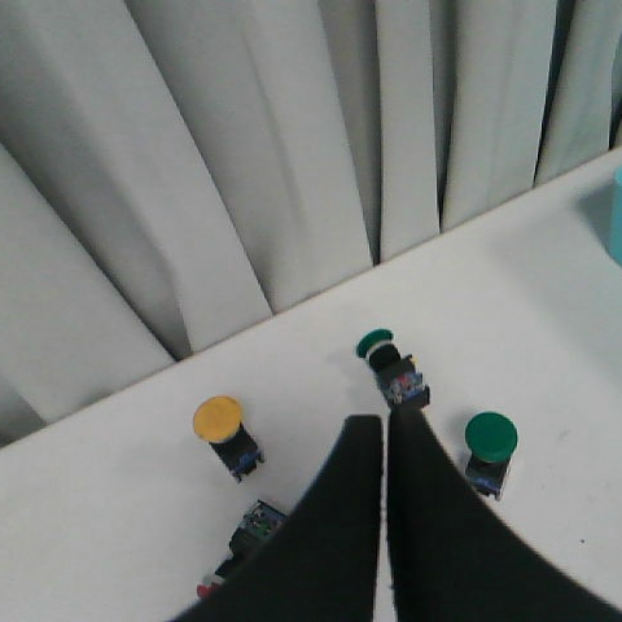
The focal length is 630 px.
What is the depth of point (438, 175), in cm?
64.2
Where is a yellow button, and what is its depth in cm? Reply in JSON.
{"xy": [218, 417], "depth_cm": 49.2}
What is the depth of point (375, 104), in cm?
51.8
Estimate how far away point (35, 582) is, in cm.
50.2
